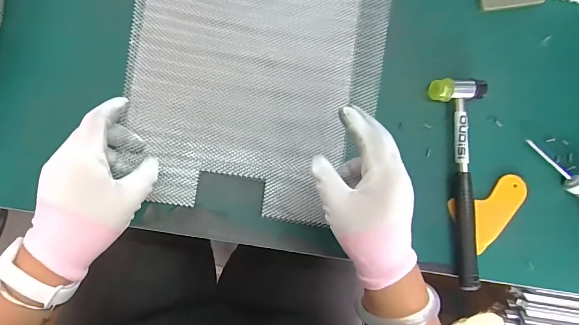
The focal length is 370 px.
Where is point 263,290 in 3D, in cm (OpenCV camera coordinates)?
(-3.8, 18.0, 51.7)

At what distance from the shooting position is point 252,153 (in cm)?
41.2

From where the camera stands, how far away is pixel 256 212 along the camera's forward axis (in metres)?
0.419

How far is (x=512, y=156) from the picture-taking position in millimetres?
528

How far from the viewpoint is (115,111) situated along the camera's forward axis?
0.315 m

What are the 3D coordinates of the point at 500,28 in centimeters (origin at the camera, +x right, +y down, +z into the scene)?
(25.9, -16.7, 51.8)

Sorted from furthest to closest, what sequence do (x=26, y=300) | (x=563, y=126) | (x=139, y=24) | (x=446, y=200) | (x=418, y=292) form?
(x=563, y=126) > (x=446, y=200) > (x=418, y=292) > (x=139, y=24) > (x=26, y=300)

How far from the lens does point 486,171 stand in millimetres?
507

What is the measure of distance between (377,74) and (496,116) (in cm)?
20.2

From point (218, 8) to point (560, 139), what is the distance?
45.0 centimetres

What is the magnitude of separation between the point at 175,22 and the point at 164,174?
153 mm

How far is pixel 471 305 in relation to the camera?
2.728ft

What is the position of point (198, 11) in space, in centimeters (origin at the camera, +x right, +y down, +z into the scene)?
(-9.1, -14.7, 36.0)

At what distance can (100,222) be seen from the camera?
0.292 metres

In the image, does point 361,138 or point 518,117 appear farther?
point 518,117

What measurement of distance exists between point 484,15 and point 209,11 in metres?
0.356

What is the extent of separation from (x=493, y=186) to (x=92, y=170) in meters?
0.457

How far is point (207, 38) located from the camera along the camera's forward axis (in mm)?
371

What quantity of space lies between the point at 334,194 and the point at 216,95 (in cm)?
16.0

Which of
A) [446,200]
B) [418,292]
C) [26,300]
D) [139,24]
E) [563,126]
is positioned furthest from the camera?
[563,126]

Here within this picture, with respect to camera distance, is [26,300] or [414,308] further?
[414,308]

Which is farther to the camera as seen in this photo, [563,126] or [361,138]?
[563,126]

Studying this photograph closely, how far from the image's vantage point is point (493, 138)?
512 millimetres
